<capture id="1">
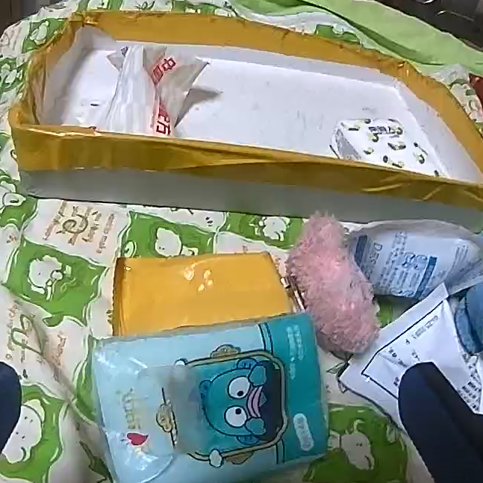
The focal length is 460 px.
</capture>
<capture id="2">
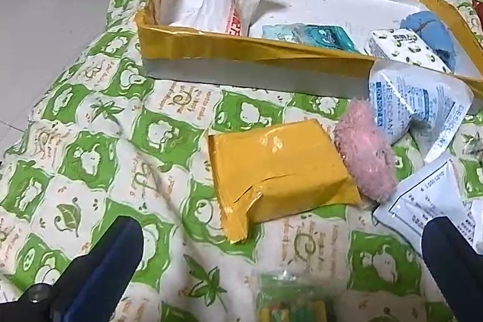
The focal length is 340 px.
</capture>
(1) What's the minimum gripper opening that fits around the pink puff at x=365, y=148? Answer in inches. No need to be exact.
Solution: 1
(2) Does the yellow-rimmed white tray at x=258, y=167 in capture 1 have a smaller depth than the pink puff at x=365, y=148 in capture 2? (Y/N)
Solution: N.
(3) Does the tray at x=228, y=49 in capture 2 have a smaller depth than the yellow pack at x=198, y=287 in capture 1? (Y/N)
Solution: N.
